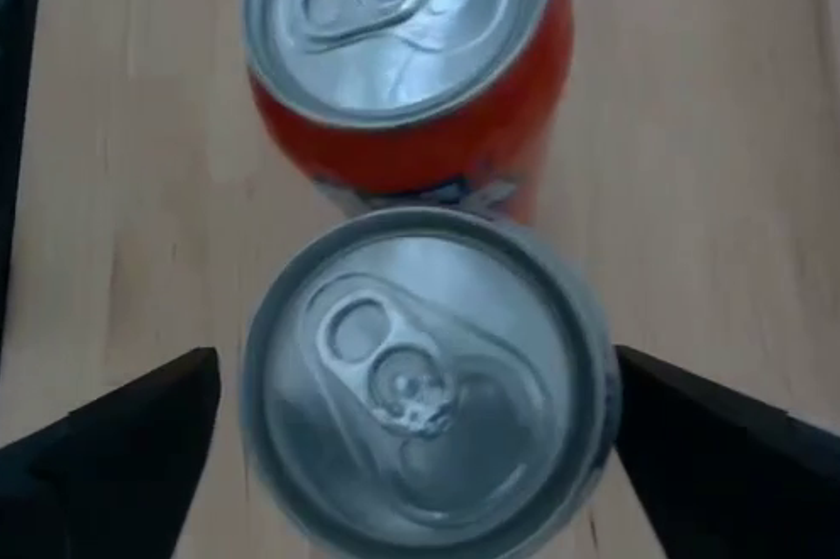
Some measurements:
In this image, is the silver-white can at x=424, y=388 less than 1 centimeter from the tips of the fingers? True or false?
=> False
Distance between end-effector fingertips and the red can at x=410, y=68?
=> 2.2 inches
